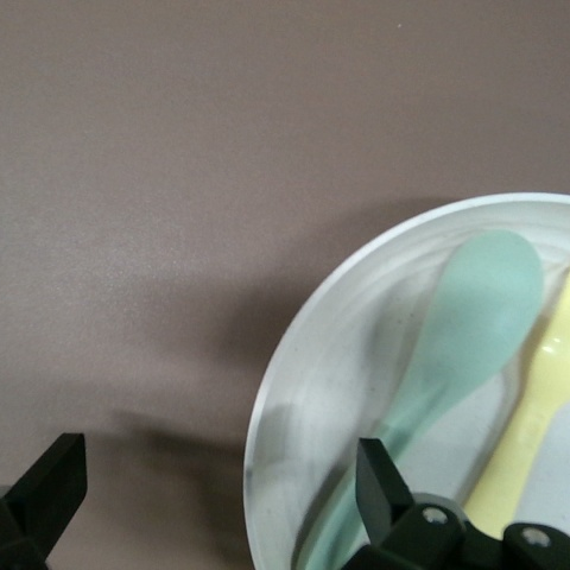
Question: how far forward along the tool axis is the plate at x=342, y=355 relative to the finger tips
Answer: About 2 cm

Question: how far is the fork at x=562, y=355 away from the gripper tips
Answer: About 13 cm

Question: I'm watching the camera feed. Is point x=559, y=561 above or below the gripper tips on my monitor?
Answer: Below

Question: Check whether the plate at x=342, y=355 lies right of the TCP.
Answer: Yep

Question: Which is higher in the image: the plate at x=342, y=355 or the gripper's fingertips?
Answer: The plate at x=342, y=355

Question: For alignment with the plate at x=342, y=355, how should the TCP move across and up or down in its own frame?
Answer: Right by 5 cm, up by 4 cm

